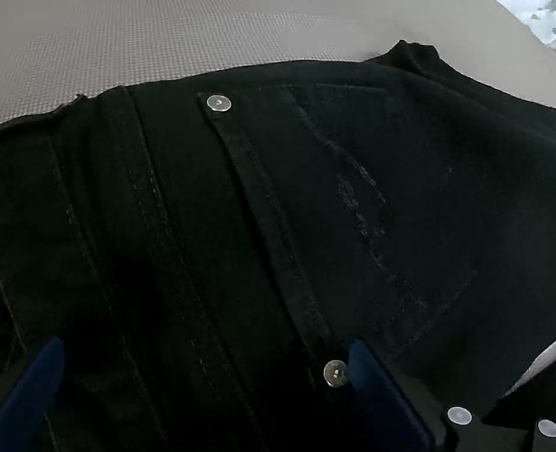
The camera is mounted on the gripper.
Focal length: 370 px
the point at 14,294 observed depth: 4 inches
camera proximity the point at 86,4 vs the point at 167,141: the point at 167,141
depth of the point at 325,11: 12 inches
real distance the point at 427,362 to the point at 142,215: 5 inches
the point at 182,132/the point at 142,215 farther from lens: the point at 182,132
